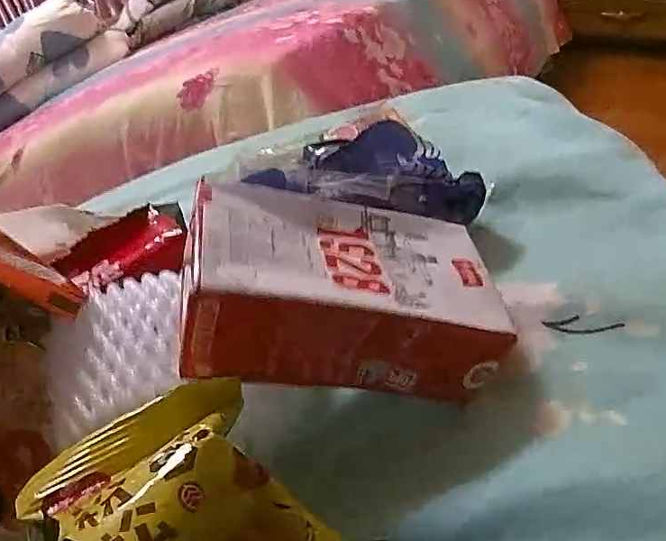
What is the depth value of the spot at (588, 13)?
Its depth is about 169.7 centimeters.

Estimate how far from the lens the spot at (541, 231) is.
18.9 centimeters.

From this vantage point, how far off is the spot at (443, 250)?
15.3 centimeters from the camera.

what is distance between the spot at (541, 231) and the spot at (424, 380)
approx 8.7 centimeters

